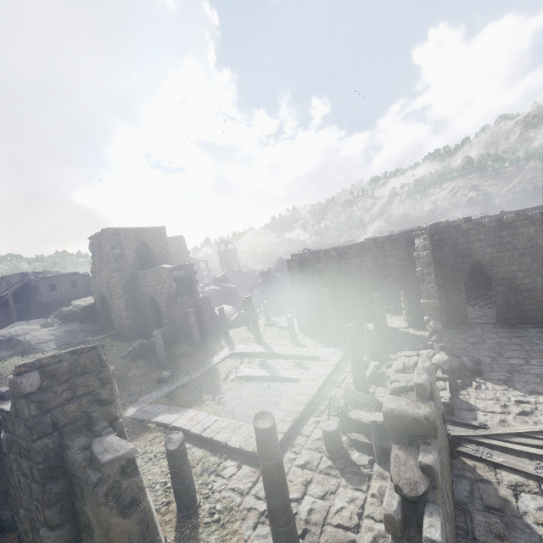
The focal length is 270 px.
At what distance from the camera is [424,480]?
3795 mm

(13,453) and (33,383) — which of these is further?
(13,453)

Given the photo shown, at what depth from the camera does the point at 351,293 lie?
70.6 ft

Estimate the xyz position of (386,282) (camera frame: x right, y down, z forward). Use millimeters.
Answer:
(12346, 1230, 29156)

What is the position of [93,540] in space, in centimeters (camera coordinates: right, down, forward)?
(-268, 406, 409)

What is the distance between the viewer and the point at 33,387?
425 cm

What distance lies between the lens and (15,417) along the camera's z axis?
4.43 meters

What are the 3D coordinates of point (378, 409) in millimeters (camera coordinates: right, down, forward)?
(4324, 5554, 10938)

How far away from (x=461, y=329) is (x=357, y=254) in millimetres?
8248

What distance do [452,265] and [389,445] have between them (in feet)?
44.5

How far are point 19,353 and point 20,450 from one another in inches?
1019

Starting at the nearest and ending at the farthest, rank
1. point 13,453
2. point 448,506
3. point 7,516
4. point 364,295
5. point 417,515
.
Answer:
point 417,515 < point 13,453 < point 448,506 < point 7,516 < point 364,295

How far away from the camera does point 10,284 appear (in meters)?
36.3

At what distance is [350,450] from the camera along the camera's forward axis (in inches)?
359

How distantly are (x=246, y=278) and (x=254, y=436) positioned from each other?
49.3 metres

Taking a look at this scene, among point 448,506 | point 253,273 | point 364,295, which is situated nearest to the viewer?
point 448,506

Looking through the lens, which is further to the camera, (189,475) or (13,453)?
(189,475)

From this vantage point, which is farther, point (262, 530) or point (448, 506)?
point (262, 530)

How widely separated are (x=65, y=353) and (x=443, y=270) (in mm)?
20159

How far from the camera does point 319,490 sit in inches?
310

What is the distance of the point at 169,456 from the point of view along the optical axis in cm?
778

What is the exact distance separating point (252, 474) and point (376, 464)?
397cm

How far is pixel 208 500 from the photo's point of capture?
8.23 metres
